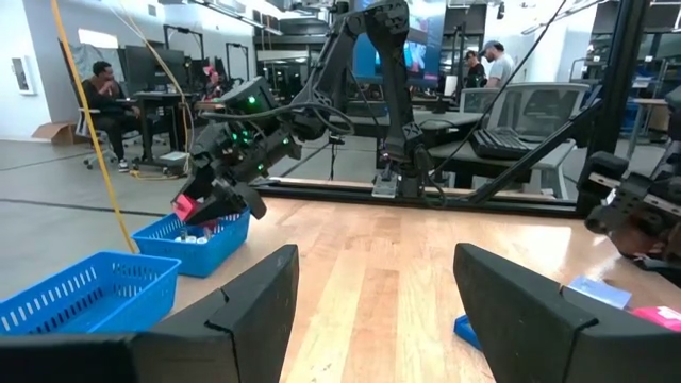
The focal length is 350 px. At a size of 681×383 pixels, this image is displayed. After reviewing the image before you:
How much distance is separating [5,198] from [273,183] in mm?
3612

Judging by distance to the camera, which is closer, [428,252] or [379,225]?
[428,252]

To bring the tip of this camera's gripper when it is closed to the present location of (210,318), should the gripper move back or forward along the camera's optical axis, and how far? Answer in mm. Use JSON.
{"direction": "back", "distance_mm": 48}

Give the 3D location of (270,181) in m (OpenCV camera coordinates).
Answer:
(-0.181, -0.036, 0.861)

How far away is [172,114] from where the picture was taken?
357.5 centimetres

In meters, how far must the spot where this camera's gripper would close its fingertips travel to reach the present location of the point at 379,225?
0.553

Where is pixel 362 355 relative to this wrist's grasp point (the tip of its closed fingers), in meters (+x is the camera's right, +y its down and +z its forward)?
(0.008, 0.138, 0.228)

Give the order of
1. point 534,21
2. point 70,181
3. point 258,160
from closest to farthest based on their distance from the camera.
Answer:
point 258,160 < point 70,181 < point 534,21

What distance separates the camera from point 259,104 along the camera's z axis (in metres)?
0.519

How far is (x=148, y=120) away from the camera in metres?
3.510

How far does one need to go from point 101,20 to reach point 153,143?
172.6cm

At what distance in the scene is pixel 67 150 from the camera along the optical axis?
4648 mm

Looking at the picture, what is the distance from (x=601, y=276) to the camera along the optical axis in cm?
48.9

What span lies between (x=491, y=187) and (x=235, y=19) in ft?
16.722

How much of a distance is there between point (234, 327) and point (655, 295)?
0.583 m

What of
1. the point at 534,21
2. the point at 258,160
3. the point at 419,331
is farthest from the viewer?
the point at 534,21

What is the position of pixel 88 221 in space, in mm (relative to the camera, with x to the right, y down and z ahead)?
(-1976, 203, 2647)

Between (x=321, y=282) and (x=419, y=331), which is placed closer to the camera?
(x=419, y=331)

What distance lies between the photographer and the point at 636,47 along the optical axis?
1.944ft

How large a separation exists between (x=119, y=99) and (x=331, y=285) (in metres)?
3.926

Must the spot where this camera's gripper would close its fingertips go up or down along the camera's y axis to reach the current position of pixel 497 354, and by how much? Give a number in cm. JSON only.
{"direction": "down", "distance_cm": 1.9}

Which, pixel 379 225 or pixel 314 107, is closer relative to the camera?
pixel 314 107

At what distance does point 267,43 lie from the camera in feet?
16.262

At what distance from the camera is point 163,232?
1.680 feet

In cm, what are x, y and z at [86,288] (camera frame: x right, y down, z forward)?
(-29.3, 10.6, 38.9)

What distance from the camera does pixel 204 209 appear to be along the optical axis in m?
0.499

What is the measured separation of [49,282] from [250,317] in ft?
1.334
